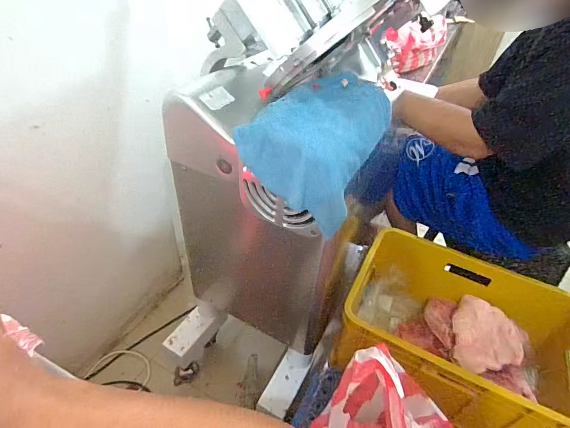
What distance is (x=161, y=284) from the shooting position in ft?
4.412

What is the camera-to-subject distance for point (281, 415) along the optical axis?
91.6 centimetres

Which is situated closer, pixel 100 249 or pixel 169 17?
pixel 169 17

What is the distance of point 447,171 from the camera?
1024 millimetres

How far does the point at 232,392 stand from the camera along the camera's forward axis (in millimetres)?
1127

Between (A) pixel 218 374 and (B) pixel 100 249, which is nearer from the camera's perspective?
(B) pixel 100 249

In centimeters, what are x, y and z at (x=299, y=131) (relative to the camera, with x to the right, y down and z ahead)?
(1.9, -11.2, 47.2)

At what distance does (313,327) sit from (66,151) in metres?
0.778

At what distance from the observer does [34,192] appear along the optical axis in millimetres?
778

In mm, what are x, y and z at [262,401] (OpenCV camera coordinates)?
(-60, 501, 928)

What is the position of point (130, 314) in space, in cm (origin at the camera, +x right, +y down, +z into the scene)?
(-54.9, 35.6, 123.5)

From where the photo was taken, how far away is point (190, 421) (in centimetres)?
29.9

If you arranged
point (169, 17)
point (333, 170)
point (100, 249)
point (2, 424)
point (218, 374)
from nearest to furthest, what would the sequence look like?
point (2, 424), point (333, 170), point (169, 17), point (100, 249), point (218, 374)

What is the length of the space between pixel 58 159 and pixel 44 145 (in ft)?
0.150

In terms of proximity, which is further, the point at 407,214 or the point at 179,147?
the point at 407,214

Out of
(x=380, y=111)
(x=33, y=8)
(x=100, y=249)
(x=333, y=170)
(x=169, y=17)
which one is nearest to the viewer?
(x=333, y=170)

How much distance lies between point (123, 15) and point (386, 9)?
23.09 inches

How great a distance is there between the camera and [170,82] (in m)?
0.955

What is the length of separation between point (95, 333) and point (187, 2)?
1002 mm

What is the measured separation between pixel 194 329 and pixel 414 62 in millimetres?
1142

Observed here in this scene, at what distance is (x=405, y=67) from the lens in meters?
1.147

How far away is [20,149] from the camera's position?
72.5 cm

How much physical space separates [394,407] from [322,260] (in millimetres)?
555
